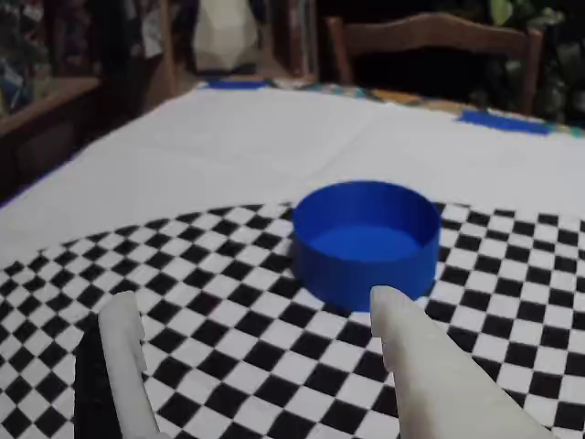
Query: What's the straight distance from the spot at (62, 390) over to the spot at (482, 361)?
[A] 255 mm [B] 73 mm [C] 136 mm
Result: A
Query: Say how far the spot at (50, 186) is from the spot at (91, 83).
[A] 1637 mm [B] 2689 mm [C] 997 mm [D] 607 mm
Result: D
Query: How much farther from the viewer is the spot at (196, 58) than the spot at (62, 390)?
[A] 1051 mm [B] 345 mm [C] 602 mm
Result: A
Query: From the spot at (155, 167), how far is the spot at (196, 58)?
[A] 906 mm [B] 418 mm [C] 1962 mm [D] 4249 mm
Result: A
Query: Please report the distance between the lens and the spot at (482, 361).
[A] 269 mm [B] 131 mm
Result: A
